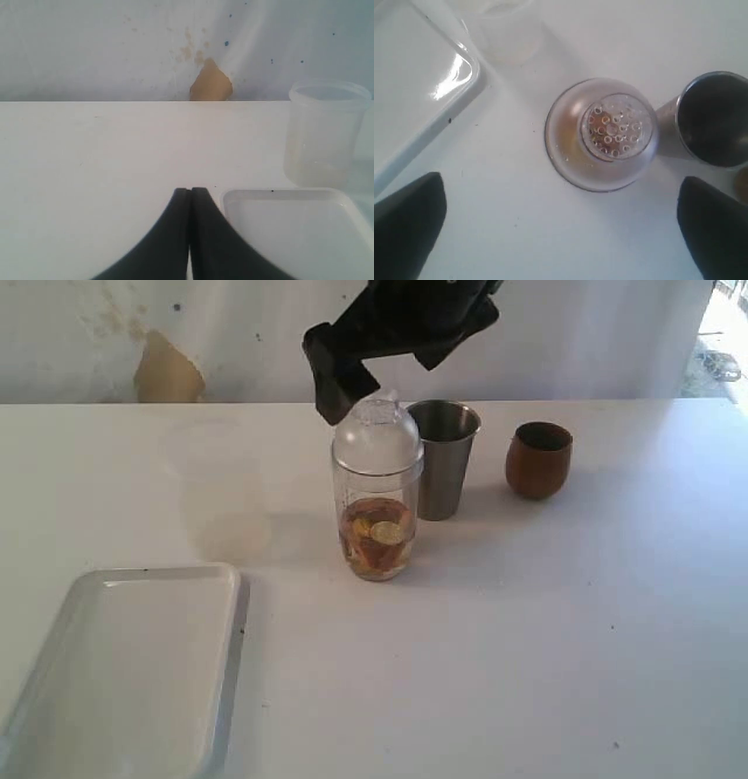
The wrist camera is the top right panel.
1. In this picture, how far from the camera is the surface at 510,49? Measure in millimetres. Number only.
339
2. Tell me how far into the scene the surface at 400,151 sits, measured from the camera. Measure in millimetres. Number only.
354
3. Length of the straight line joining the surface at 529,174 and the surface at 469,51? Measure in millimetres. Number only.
177
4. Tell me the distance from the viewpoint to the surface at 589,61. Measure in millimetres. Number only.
385
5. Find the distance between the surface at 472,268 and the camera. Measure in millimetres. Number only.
342
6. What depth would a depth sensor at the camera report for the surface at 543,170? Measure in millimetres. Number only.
362
